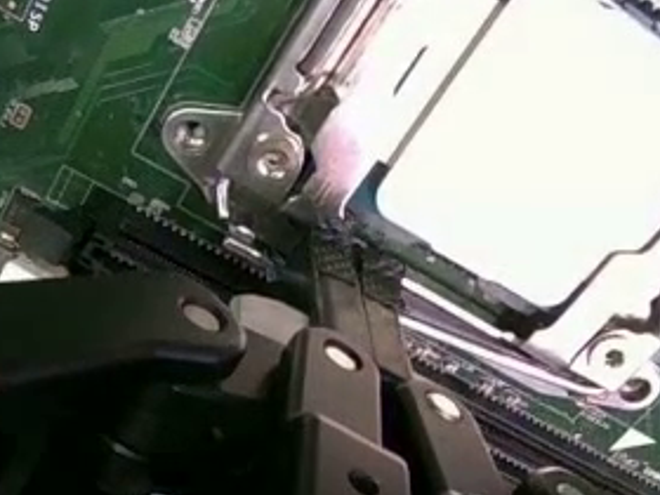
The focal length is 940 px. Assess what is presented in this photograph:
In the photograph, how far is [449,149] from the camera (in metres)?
0.15

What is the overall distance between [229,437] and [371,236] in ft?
0.18

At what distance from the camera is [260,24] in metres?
0.14

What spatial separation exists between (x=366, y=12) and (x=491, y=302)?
54 mm

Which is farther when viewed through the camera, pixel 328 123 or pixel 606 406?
pixel 606 406

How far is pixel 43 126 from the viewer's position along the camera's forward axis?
14.9 centimetres

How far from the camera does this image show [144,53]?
0.14 m

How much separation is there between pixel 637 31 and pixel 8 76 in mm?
94

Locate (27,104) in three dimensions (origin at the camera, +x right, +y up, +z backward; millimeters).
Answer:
(-48, 22, -148)

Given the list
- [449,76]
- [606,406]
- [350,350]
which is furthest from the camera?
[606,406]

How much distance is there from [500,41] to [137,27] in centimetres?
5.3

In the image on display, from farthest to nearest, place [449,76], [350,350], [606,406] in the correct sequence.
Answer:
[606,406]
[449,76]
[350,350]

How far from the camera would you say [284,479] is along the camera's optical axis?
0.09 m

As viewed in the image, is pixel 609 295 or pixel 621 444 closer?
pixel 609 295

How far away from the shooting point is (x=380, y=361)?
4.87 inches

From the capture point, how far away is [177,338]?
0.10 m

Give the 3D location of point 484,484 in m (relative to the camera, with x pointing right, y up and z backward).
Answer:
(0.018, -0.028, -0.109)

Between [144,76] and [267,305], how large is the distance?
42 millimetres

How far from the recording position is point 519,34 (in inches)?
5.46

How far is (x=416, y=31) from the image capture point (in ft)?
0.46

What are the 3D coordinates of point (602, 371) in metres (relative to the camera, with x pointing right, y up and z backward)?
(0.048, -0.022, -0.168)

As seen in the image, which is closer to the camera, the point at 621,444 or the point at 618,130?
the point at 618,130
